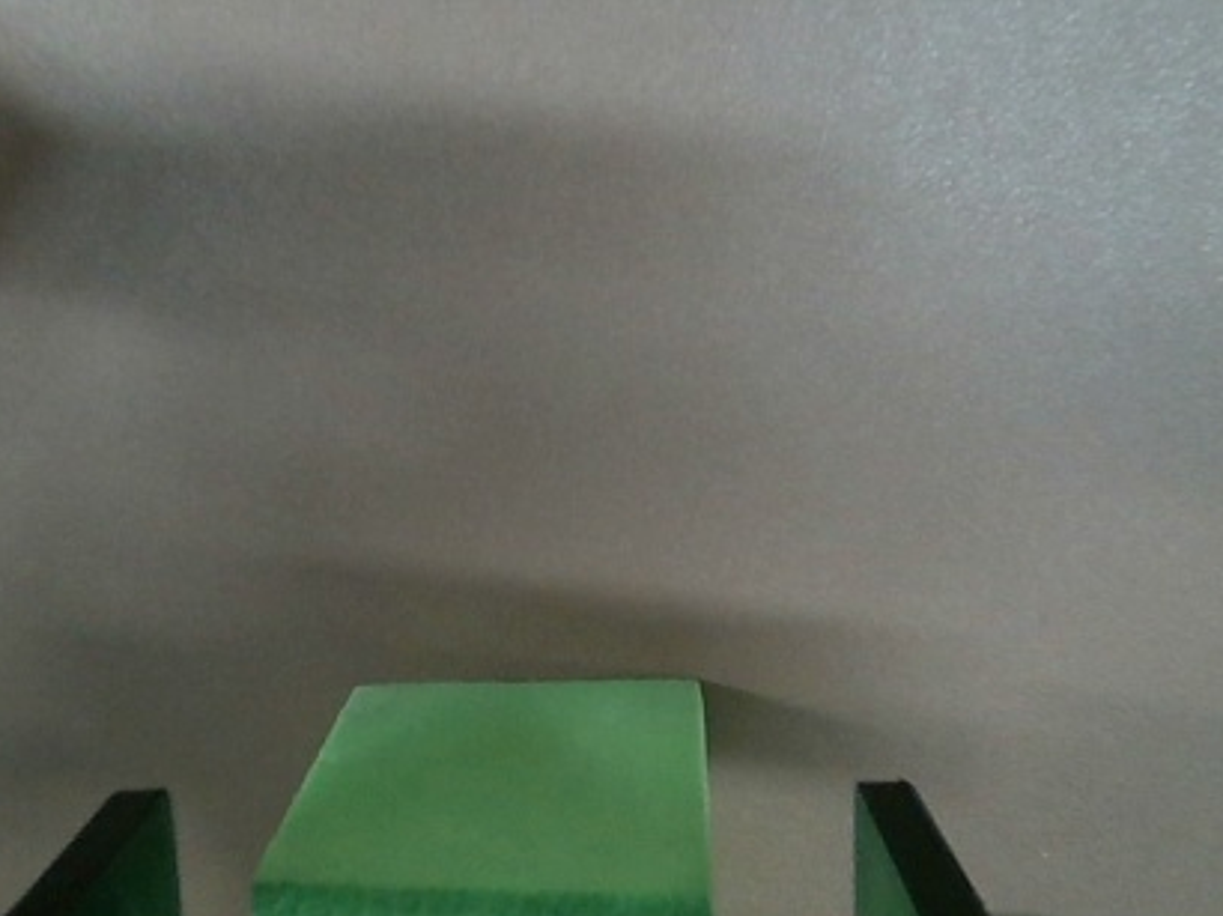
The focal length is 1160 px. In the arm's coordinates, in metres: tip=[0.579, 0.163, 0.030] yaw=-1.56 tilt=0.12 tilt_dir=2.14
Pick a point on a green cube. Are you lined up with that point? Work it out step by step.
Green cube: at (493, 884)
Going straight down, the gripper lands at: (519, 800)
Error right in the image ≈ 0.001 m
Error up in the image ≈ 0.006 m (as if seen from straight overhead; perspective puts the point's pixel below the landing spot)
Image right, in the arm's axes = (cos(yaw), sin(yaw)) = (cos(-1.56), sin(-1.56)) = (0.011, -1.000)
Image up, in the arm's axes = (-sin(yaw), cos(yaw)) = (1.000, 0.011)
Move = error right · image right + error up · image up = 0.001 · (0.011, -1.000) + 0.006 · (1.000, 0.011) = (0.006, -0.001) m
Target = tip + move = (0.579, 0.163) + (0.006, -0.001) = (0.585, 0.162) m
Distance to move = √(0.006² + (-0.001)²) = 0.006 m
Lined up (within 0.02 m)? 0.006 < 0.02, so yes
